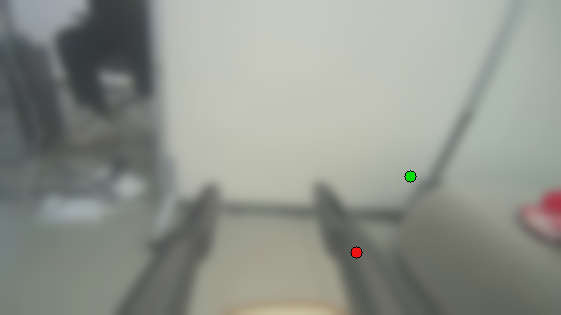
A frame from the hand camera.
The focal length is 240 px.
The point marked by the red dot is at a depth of 2.7 in.
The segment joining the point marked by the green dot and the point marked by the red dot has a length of 37.8 in.
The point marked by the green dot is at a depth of 35.6 in.
